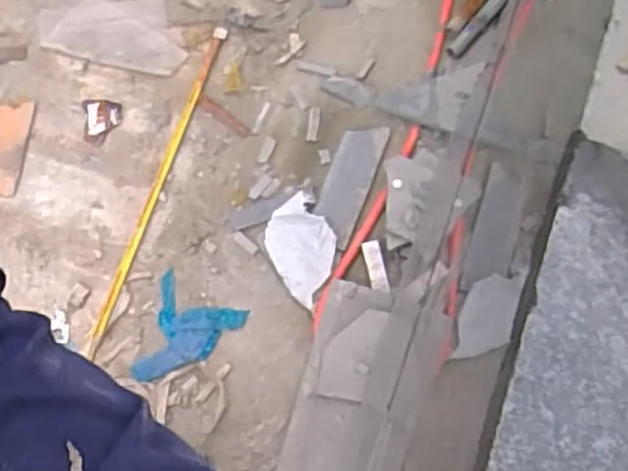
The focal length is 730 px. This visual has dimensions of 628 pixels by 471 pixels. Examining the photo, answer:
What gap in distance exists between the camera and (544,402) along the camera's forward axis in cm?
32.7

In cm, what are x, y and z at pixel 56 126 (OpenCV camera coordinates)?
(-56.9, -24.1, 159.7)

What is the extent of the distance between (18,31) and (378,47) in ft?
2.70

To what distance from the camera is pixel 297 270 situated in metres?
1.49

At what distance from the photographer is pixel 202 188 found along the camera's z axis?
1.56m

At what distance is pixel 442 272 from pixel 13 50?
107.0cm

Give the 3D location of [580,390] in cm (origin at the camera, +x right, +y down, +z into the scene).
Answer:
(12.0, 7.0, 32.8)

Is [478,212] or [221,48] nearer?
[478,212]

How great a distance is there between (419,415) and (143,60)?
96.1 centimetres

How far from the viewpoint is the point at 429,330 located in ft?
4.59

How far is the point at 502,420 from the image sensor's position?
0.33m

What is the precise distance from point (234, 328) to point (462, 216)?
51.5 cm

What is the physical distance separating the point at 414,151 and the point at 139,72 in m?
0.63

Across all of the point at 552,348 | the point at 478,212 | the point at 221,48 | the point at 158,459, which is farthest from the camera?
the point at 221,48

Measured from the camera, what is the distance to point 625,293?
0.34m

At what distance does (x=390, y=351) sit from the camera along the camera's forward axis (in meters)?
1.35

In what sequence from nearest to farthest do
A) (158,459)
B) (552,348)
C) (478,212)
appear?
(158,459)
(552,348)
(478,212)

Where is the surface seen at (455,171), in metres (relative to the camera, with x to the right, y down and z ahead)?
(0.271, -0.123, 1.390)

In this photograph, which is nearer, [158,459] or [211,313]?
[158,459]

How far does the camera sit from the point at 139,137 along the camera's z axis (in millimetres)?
1589

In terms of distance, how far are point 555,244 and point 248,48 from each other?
1352 mm

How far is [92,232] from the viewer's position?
158.4 cm
